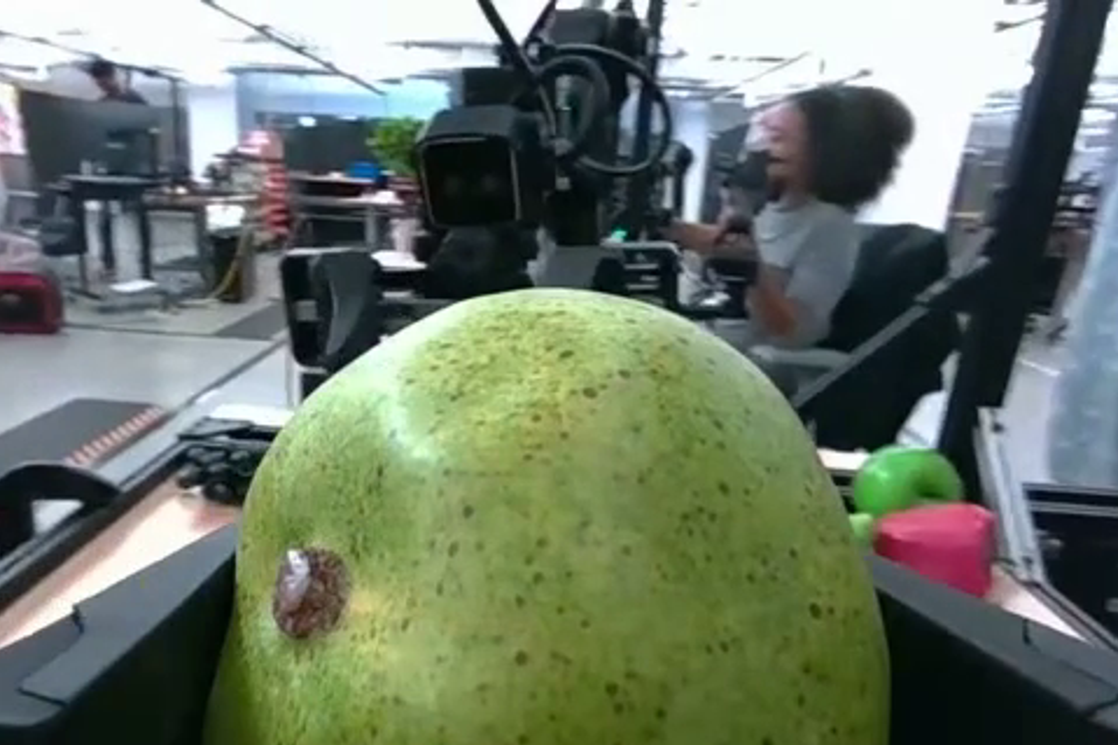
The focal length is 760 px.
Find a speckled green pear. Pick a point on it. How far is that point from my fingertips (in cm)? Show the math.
Where the fingertips would meet: pixel (537, 559), depth ≈ 11.0 cm
Speckled green pear: pixel (559, 650), depth ≈ 6.3 cm
Forward = object depth − fingertip depth = 6.3 − 11.0 = -4.7 cm
Right of the fingertips ≈ -0.2 cm
Down from the fingertips ≈ -0.1 cm
Straight-line distance = √(forward² + right² + down²) = √((-4.7)² + (-0.2)² + (-0.1)²) = 4.7 cm
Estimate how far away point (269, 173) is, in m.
5.133
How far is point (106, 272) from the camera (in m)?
5.155
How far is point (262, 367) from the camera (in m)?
4.046
